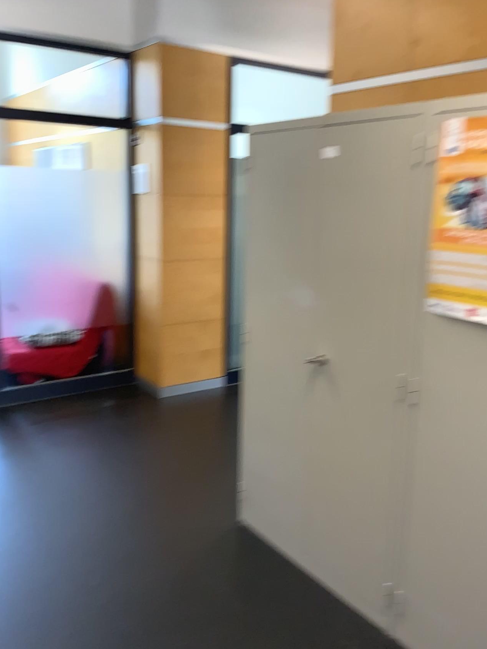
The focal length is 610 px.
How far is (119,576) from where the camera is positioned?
8.59 feet

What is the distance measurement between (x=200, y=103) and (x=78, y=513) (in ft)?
10.1

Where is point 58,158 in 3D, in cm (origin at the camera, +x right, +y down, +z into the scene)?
(-139, -125, 460)

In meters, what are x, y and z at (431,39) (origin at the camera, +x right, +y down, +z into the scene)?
(0.75, -1.14, 2.42)

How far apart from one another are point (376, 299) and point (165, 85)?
3061mm

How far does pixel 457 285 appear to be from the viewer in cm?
186

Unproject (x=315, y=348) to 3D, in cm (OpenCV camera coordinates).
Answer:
(28, 9, 242)

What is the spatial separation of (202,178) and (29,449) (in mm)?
2383

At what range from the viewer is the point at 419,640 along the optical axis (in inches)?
84.5

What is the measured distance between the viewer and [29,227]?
4554mm

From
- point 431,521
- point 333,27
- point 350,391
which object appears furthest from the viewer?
point 333,27

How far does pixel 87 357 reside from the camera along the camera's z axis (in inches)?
196

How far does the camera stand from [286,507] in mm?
2691

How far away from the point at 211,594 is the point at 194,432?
5.73 ft

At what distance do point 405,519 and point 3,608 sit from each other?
157cm

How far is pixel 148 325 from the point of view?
480 cm

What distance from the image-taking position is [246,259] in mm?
2712

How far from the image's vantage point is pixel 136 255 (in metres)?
4.83

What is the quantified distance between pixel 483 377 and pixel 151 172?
3316mm

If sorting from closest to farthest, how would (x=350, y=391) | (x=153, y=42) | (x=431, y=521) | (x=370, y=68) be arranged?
(x=431, y=521), (x=350, y=391), (x=370, y=68), (x=153, y=42)

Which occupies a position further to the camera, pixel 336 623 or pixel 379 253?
pixel 336 623

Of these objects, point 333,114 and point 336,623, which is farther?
point 333,114
